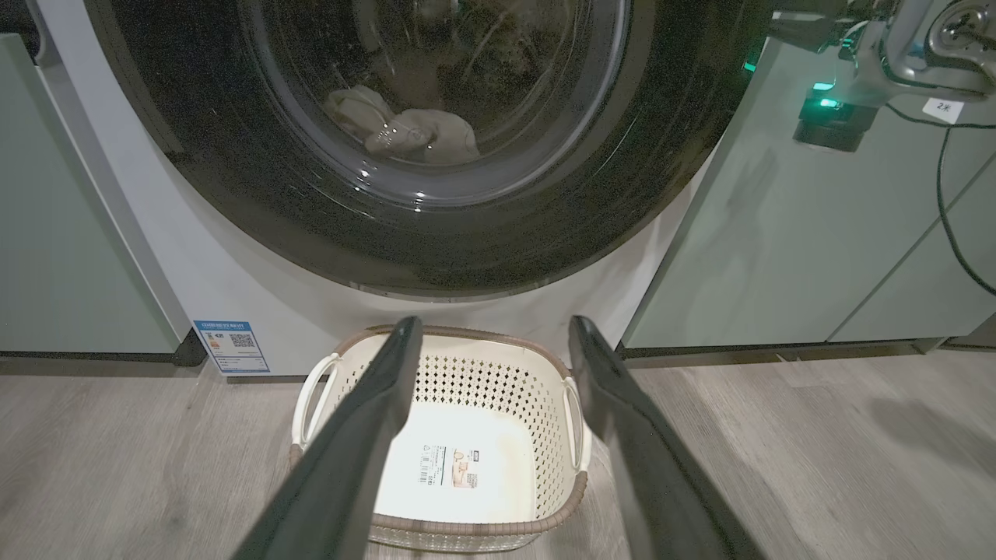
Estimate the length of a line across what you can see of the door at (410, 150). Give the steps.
Actual size ≈ 44.9 cm
Edges: (162, 150), (710, 150)
Apparent size = 710 - 162 = 548 px
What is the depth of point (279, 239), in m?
0.360
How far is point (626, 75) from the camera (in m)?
0.302
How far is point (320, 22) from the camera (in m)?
0.344
